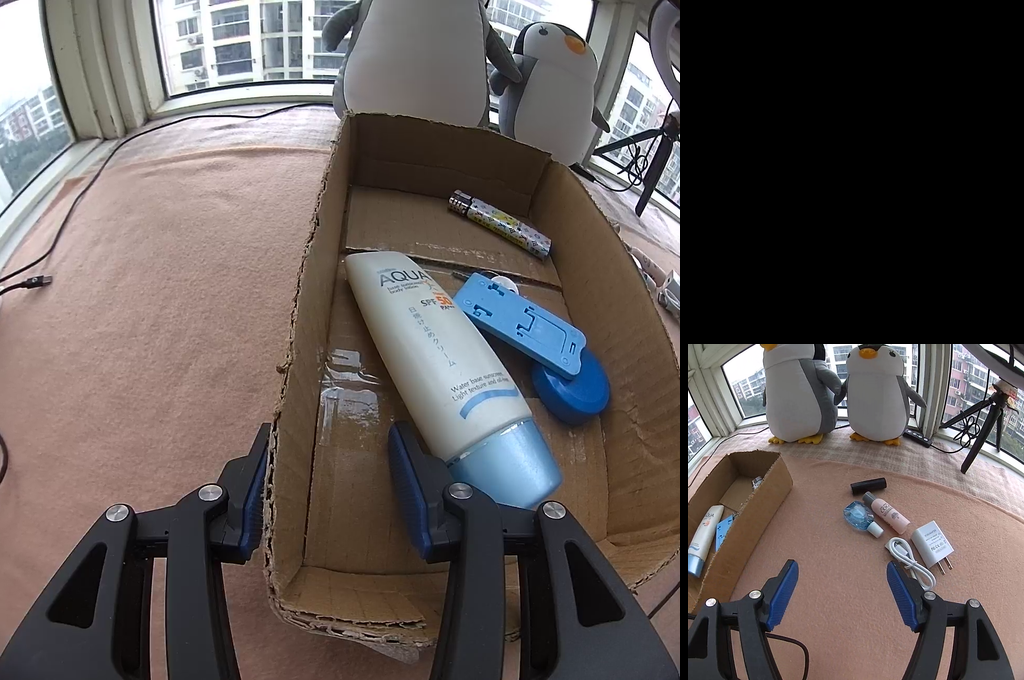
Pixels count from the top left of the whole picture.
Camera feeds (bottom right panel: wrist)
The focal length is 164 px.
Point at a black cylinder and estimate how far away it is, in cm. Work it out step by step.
Position in the image: (869, 486)
Opposite edges: (851, 490), (886, 482)
Apparent span = sqrt((886 - 851)^2 + (490 - 482)^2) = 36 px
Actual span: about 5.3 cm
Distance = focal length * actual span / apparent span = 164 * 5.3 / 36 = 24.1 cm
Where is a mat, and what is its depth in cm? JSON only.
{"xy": [841, 601], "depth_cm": 16.5}
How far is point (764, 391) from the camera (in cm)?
28.1
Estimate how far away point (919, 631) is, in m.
0.06
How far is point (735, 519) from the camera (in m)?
0.16
